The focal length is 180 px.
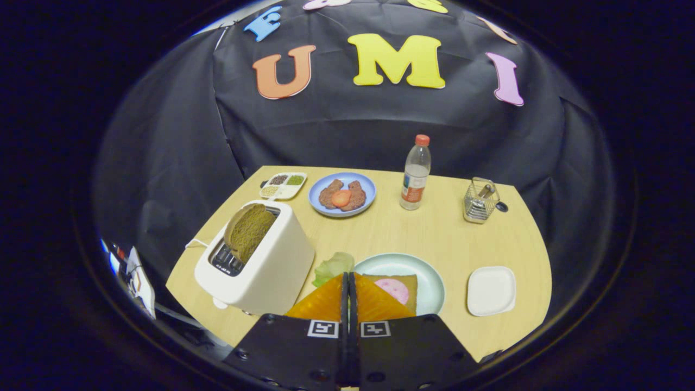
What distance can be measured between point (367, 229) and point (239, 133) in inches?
33.67

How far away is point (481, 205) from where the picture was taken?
0.384m

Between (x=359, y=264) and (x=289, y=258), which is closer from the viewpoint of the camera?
(x=289, y=258)

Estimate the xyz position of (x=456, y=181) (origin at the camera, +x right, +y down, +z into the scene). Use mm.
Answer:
(401, -78, 589)

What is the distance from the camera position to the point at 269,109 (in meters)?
0.641

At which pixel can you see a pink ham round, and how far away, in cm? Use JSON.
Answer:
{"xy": [398, 290], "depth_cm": 27.9}

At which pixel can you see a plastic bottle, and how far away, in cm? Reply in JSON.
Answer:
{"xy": [415, 173], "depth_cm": 40.2}

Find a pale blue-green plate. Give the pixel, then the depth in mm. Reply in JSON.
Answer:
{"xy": [431, 275], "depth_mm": 293}

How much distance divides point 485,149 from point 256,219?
0.875 meters

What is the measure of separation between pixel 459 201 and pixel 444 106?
0.425m

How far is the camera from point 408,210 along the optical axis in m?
0.493

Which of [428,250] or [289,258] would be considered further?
[428,250]

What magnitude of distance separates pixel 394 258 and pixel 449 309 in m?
0.184

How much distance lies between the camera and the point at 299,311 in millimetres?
77

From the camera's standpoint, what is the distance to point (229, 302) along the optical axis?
0.423ft

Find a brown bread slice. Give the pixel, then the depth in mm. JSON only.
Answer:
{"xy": [249, 231], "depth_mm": 221}

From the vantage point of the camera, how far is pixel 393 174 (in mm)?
653

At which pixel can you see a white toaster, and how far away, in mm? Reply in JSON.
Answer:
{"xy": [265, 269], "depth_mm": 199}

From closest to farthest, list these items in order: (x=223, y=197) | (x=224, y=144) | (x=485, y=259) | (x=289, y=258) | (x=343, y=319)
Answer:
1. (x=343, y=319)
2. (x=289, y=258)
3. (x=485, y=259)
4. (x=224, y=144)
5. (x=223, y=197)

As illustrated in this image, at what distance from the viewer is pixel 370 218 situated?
0.480 metres

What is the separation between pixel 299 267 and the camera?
0.980 feet

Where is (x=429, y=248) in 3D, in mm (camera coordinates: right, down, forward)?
(183, 135, 375)

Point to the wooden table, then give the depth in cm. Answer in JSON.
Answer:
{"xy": [379, 231], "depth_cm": 43.8}
